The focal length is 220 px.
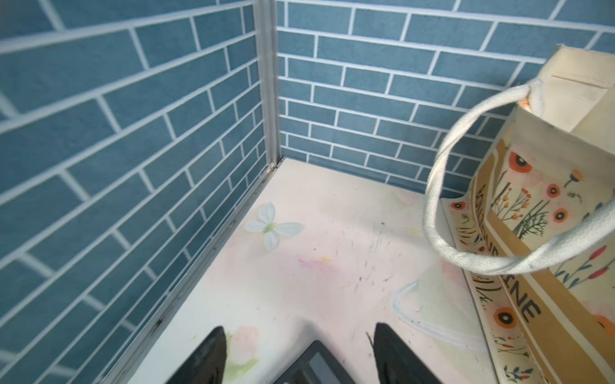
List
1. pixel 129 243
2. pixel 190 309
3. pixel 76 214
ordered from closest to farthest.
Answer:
pixel 76 214
pixel 129 243
pixel 190 309

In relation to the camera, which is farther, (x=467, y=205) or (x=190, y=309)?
(x=467, y=205)

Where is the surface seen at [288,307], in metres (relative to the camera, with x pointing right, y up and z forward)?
(-0.019, -0.145, 0.327)

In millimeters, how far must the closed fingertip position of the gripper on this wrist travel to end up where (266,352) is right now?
238

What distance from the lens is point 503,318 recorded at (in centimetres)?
31.8

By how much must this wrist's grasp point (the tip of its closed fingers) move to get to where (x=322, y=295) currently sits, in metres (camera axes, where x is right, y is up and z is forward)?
(0.034, -0.083, 0.245)

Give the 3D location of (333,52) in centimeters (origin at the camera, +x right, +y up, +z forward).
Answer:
(6.2, 26.9, 40.7)

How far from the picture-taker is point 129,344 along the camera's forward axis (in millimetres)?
320

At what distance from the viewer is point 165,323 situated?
1.015 ft

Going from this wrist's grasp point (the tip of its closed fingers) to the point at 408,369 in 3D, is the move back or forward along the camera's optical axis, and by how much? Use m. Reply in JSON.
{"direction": "back", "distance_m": 0.028}

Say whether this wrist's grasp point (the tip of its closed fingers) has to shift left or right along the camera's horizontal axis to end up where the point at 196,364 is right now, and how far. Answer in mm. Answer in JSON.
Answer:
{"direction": "left", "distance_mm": 34}

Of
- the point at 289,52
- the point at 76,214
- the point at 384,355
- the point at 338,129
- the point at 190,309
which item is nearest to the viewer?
the point at 384,355

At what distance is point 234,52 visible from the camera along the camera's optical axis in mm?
380

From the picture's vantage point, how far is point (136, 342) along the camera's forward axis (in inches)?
11.55

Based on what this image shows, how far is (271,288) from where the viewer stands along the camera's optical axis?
34.5cm

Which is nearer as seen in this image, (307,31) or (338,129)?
(307,31)

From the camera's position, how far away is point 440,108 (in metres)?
0.41

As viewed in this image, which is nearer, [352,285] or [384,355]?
[384,355]

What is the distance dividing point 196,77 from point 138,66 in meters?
0.09

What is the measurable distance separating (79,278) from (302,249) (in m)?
0.29

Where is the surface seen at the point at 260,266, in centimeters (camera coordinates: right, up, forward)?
(-7.0, -10.0, 37.0)

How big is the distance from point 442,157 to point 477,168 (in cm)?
31.8

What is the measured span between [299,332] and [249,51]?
470mm

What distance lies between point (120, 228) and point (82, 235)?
38mm

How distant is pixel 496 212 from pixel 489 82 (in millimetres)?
218

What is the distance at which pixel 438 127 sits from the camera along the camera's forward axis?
43.8 cm

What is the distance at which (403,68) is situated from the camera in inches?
15.35
